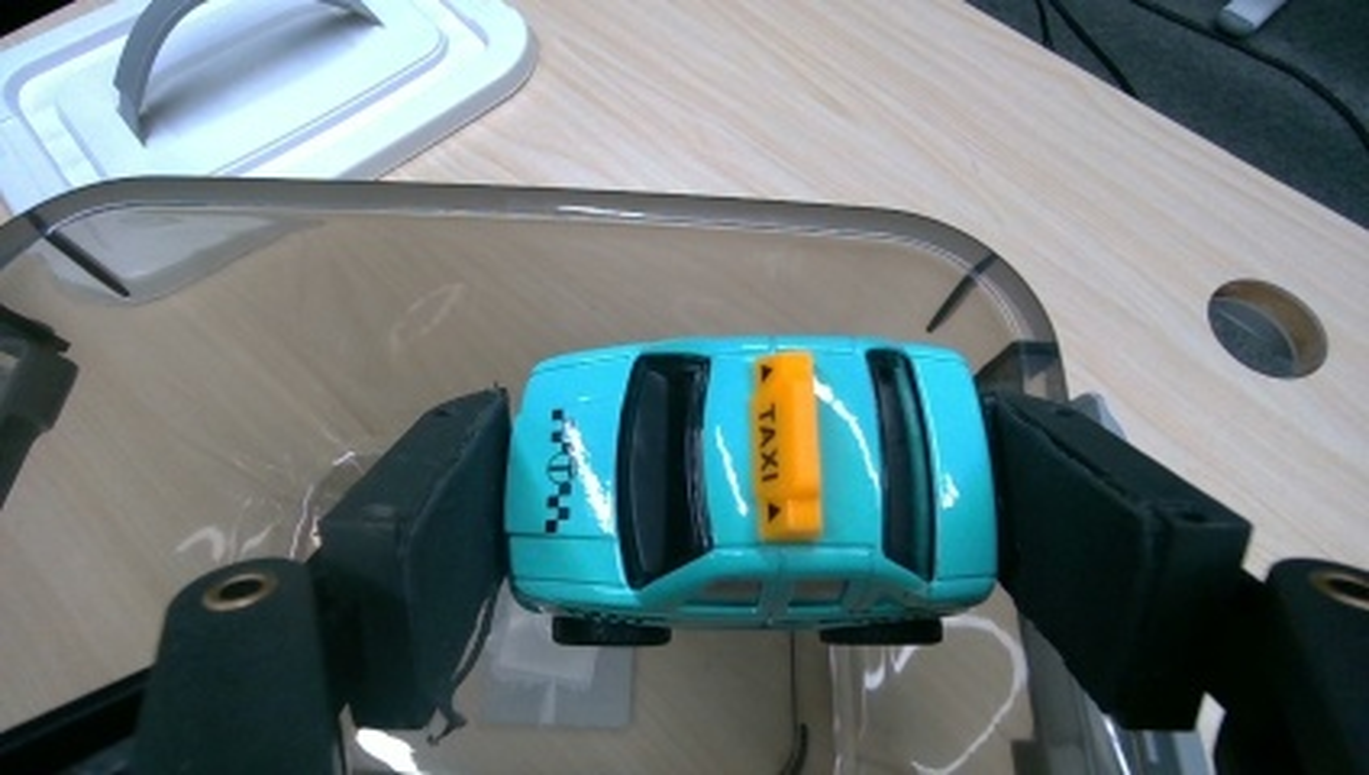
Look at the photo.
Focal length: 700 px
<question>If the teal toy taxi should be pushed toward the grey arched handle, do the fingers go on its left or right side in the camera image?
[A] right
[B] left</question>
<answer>[A] right</answer>
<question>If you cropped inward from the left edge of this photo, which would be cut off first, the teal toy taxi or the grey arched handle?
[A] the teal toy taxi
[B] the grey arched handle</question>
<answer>[B] the grey arched handle</answer>
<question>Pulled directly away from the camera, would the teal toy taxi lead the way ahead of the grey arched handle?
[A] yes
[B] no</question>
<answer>[B] no</answer>
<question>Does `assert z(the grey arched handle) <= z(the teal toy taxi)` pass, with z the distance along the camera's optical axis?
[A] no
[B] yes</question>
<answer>[A] no</answer>
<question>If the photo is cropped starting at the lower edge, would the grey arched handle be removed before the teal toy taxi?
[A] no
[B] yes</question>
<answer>[A] no</answer>
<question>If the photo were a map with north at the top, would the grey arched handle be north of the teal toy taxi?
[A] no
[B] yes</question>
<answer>[B] yes</answer>
